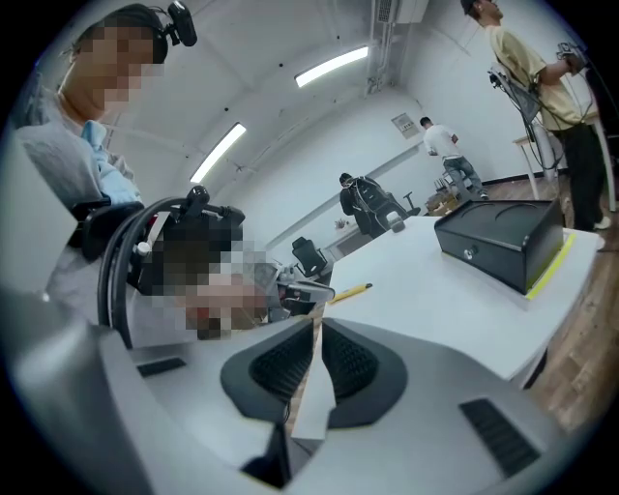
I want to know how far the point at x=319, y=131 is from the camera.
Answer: 8.3 ft.
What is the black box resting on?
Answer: A white table.
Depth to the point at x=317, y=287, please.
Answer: 1.0 ft.
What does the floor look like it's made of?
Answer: The floor looks like it's made of wood planks.
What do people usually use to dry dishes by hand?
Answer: A dish towel.
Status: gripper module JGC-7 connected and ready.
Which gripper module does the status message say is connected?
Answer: The status message says gripper module JGC-7 is connected.
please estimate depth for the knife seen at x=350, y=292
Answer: 1.5 ft.
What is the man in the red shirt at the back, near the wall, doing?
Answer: His shirt is white, not red; he seems to be standing or walking.
